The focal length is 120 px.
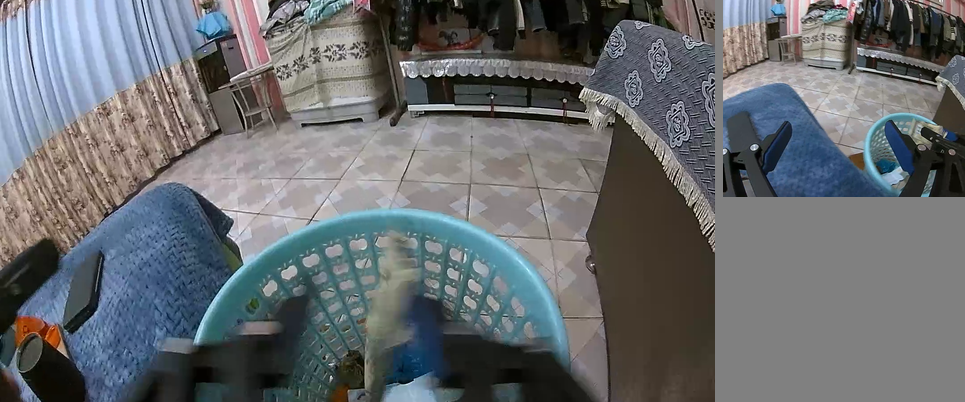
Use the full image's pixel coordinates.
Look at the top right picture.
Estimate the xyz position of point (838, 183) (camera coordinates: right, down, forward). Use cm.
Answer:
(-0.6, 14.2, 17.0)

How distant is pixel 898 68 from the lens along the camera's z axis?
181.4cm

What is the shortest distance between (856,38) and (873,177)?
2018 mm

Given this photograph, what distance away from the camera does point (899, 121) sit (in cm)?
32.9

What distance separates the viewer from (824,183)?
16.8 cm

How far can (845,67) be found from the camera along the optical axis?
7.074 ft

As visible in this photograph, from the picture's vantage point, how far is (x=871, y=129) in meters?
0.269

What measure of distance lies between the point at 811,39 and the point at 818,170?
2.017m

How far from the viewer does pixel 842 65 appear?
1.981m

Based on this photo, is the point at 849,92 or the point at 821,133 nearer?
the point at 821,133

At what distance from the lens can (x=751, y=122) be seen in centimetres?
24.0

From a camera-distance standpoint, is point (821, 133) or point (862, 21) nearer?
point (821, 133)

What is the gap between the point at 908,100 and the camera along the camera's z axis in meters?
1.341

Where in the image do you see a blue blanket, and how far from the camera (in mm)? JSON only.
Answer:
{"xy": [802, 141], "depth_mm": 235}

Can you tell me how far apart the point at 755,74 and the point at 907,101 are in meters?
2.410

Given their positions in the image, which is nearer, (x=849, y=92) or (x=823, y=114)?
(x=823, y=114)

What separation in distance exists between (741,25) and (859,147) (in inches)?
111.94

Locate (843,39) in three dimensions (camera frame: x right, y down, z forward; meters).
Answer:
(-0.001, -0.893, 1.734)
